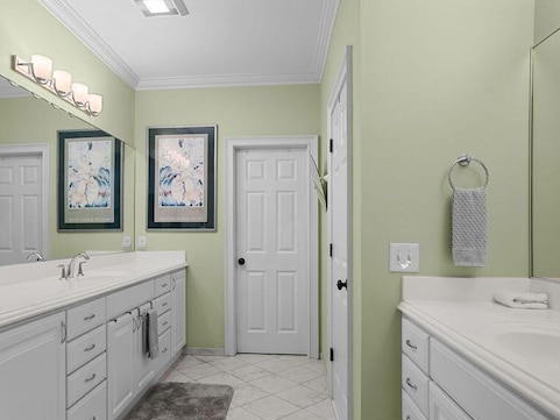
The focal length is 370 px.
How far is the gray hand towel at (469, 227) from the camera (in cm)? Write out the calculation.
Edges: (469, 188), (468, 267)
Actual size ≈ 31.6 cm
Size in the image = √((469 - 468)² + (267 - 188)²) = 79 px
Depth = focal length × actual size / size in the image = 370 × 31.6 / 79 = 148.0 cm
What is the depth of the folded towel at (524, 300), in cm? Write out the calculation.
Edges: (492, 299), (548, 301)
Actual size ≈ 21.2 cm
Size in the image = √((548 - 492)² + (301 - 299)²) = 56 px
Depth = focal length × actual size / size in the image = 370 × 21.2 / 56 = 140.1 cm
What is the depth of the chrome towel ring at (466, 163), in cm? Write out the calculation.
Edges: (447, 173), (489, 173)
Actual size ≈ 17.4 cm
Size in the image = 489 - 447 = 42 px
Depth = focal length × actual size / size in the image = 370 × 17.4 / 42 = 153.3 cm
